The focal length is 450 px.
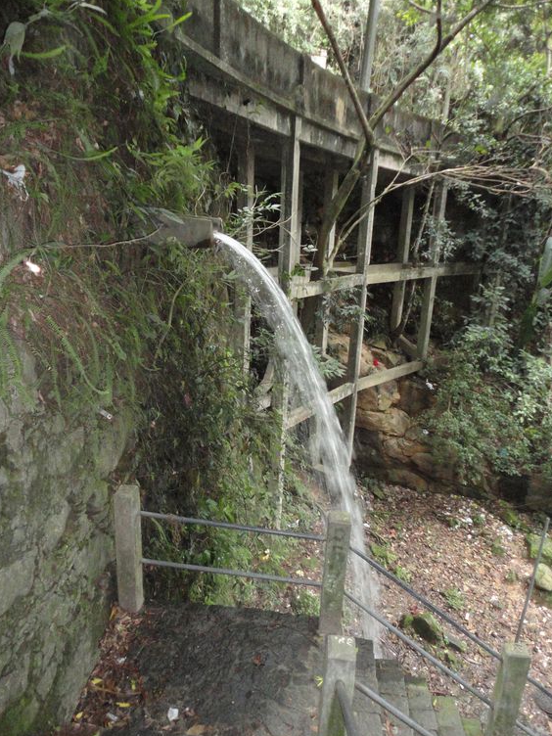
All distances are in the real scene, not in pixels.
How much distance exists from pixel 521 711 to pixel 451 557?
6.39 ft

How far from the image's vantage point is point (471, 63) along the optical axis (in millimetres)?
7136

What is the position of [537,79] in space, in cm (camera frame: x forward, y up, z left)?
(625, 396, -360)

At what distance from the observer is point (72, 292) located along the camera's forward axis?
5.72 ft

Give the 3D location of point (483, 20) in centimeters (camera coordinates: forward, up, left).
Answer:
(530, 406, -241)

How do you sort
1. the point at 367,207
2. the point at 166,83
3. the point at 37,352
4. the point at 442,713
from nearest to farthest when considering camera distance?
the point at 37,352
the point at 166,83
the point at 442,713
the point at 367,207

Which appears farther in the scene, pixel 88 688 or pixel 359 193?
pixel 359 193

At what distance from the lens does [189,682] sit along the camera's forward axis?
2.20m

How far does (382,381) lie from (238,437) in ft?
12.7

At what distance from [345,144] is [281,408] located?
9.55ft

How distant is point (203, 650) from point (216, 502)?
982mm

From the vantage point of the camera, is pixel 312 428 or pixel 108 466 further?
pixel 312 428

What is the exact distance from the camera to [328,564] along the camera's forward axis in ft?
7.60

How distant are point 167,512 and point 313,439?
11.6 feet

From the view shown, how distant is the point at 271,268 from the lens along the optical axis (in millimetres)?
4407

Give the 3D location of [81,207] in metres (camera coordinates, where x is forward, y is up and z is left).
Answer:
(1.83, 0.65, 0.78)

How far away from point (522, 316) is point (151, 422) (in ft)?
22.5

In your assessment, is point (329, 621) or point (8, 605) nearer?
point (8, 605)

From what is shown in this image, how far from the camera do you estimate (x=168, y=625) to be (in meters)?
2.48

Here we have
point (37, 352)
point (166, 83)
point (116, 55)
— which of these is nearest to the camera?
point (37, 352)

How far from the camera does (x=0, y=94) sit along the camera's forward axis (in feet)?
4.73

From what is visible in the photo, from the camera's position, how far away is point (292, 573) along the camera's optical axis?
5279 mm

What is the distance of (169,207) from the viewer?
244 centimetres
